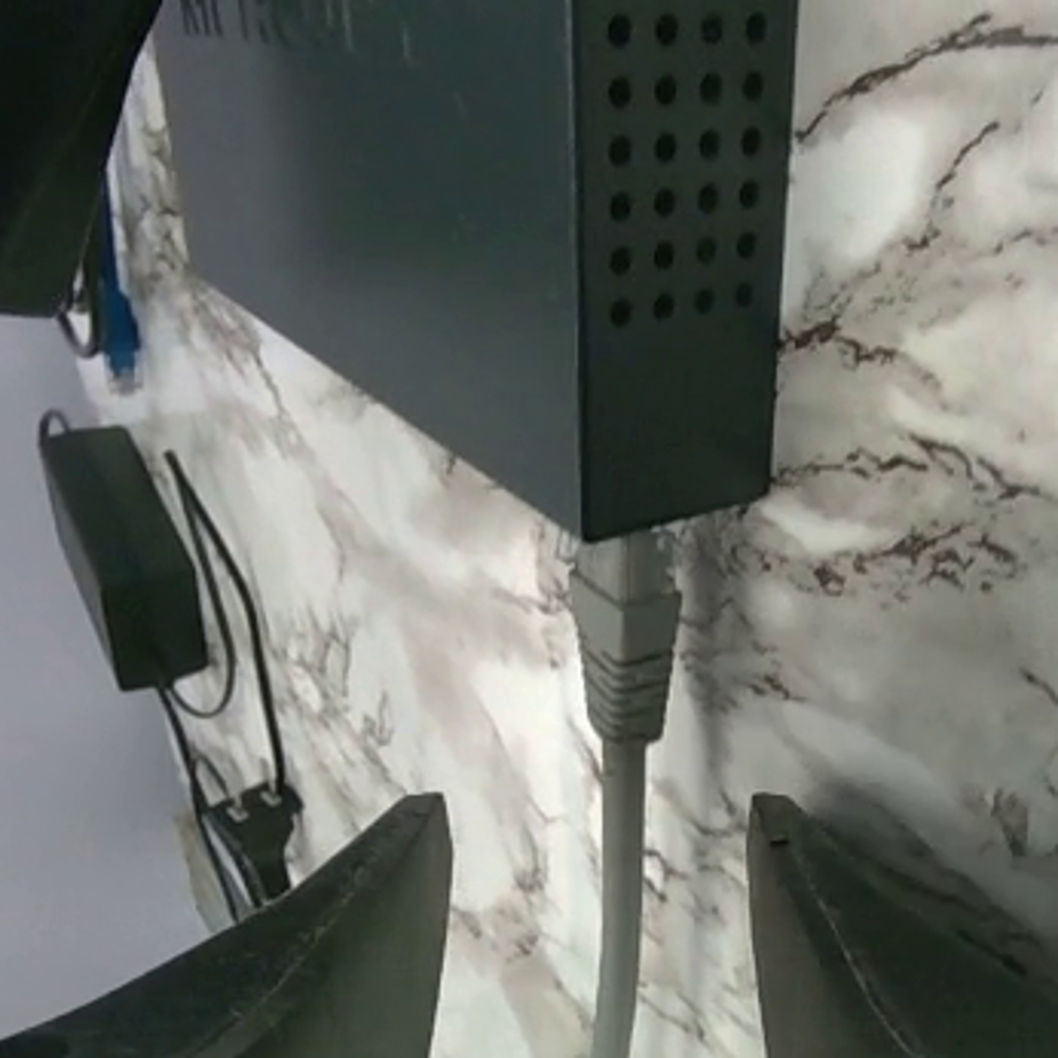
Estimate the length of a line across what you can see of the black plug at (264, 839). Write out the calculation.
Physical size: about 2.6 cm
Edges: (227, 858), (295, 824)
Size in pixels = sqrt((295 - 227)^2 + (858 - 824)^2) = 76 px
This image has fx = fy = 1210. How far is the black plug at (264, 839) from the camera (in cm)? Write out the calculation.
Depth = focal length * physical size / size in pixels = 1210 * 2.6 / 76 = 41.4 cm
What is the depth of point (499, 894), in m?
0.26
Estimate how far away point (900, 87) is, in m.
0.11
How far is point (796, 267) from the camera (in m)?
0.12
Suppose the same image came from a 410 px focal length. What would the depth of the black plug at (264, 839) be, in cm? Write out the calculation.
Depth = focal length * physical size / size in pixels = 410 * 2.6 / 76 = 14.0 cm
